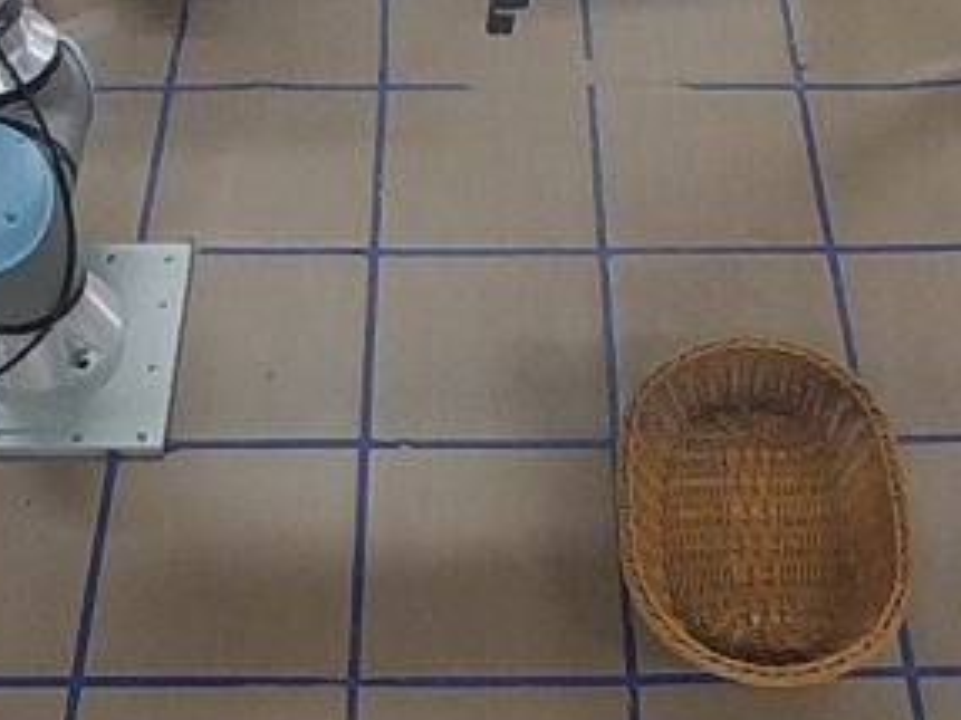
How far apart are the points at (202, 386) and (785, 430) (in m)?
0.570
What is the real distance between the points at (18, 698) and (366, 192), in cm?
64.1
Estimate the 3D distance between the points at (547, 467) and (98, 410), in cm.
43.7
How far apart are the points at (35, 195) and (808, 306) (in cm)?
74.8
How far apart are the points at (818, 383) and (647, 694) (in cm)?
33.8
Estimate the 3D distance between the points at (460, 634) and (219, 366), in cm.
38.0
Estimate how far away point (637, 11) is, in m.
1.478
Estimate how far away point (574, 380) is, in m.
1.220
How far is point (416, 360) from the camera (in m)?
1.232
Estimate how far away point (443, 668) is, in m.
1.069
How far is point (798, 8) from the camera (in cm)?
149.0
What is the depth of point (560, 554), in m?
1.122
